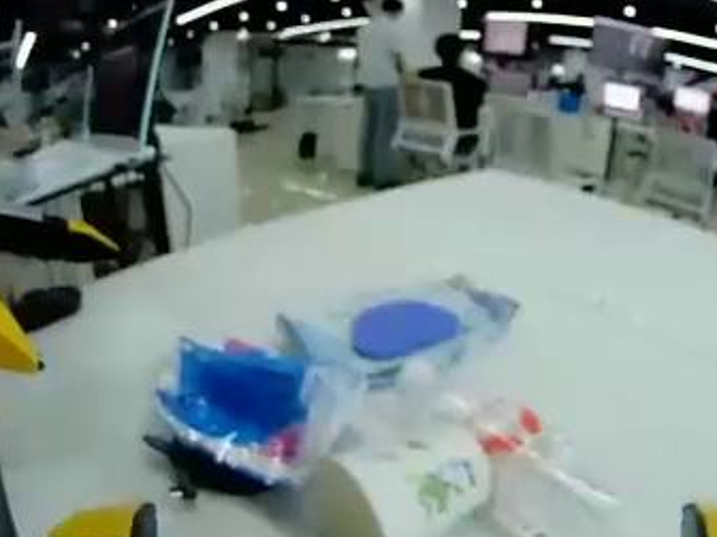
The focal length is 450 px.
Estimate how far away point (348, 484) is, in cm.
20.4
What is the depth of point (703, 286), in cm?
59.2
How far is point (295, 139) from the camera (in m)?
4.940
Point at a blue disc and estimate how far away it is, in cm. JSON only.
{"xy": [397, 327], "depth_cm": 43.3}
